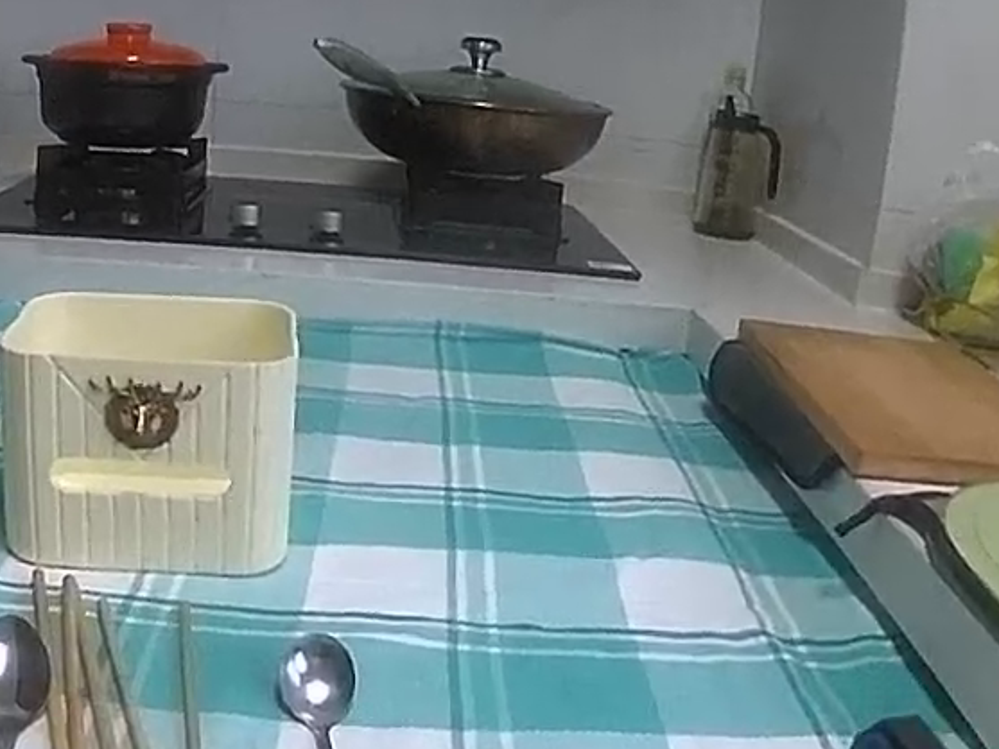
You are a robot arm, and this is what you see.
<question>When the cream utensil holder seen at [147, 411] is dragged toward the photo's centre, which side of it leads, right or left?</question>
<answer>right</answer>
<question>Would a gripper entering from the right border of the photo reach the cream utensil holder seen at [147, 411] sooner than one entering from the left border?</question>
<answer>no</answer>
